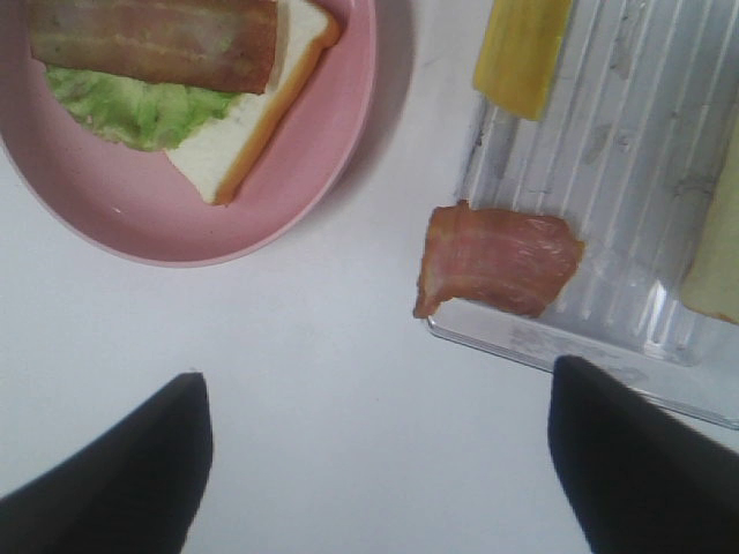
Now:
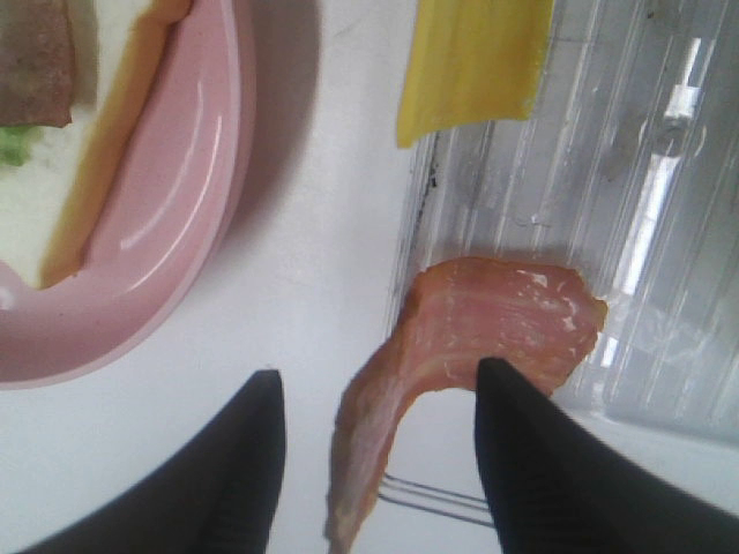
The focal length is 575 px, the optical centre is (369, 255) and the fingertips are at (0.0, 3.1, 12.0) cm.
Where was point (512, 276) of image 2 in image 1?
[522, 224]
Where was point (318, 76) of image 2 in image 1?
[408, 89]
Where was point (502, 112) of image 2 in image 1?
[524, 113]
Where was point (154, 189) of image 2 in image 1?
[294, 151]
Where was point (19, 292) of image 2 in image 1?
[194, 209]
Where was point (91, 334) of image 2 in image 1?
[232, 242]
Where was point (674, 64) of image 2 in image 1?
[627, 97]
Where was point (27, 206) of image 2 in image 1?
[218, 146]
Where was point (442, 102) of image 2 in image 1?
[492, 86]
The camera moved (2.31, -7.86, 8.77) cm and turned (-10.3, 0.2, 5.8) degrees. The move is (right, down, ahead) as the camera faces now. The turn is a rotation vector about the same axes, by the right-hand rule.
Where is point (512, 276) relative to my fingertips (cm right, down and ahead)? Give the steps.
Match in image 1: (522, 224)
Lens distortion: small
Corrected for the turn = (522, 224) rotated by (10.3, -0.2, -5.8) degrees = (515, 103)
Parallax in y = 103 − 276 = -173 px
Pixels from centre = 103 − 255 = -152 px
Depth = (focal length × move down − pixels from centre × move ahead) ÷ parallax = (575 × (-7.86) − (-152) × 8.77) ÷ (-173) = (-4519.5 − (-1333.04)) ÷ (-173) = -3186.46 ÷ (-173) = 18.4 cm
Right of the camera = (x − centre x) × depth ÷ focal length = (512 − 369) × 18.4 ÷ 575 = 4.6 cm
Down from the camera = (y − centre y) × depth ÷ focal length = (276 − 255) × 18.4 ÷ 575 = 0.7 cm
Offset = (right, down, depth) − fingertips = (4.6, 0.7, 18.4) − (0.0, 3.1, 12.0) = (4.6, -2.4, 6.4) cm
Between the fingers? no
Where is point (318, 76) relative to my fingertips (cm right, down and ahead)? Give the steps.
Match in image 1: (408, 89)
Lens distortion: small
Corrected for the turn = (408, 89) rotated by (10.3, -0.2, -5.8) degrees = (385, -34)
Parallax in y = -34 − 76 = -110 px
Pixels from centre = -34 − 255 = -289 px
Depth = (focal length × move down − pixels from centre × move ahead) ÷ parallax = (575 × (-7.86) − (-289) × 8.77) ÷ (-110) = (-4519.5 − (-2534.53)) ÷ (-110) = -1984.97 ÷ (-110) = 18.0 cm
Right of the camera = (x − centre x) × depth ÷ focal length = (318 − 369) × 18.0 ÷ 575 = -1.6 cm
Down from the camera = (y − centre y) × depth ÷ focal length = (76 − 255) × 18.0 ÷ 575 = -5.6 cm
Offset = (right, down, depth) − fingertips = (-1.6, -5.6, 18.0) − (0.0, 3.1, 12.0) = (-1.6, -8.7, 6.0) cm
Between the fingers? no
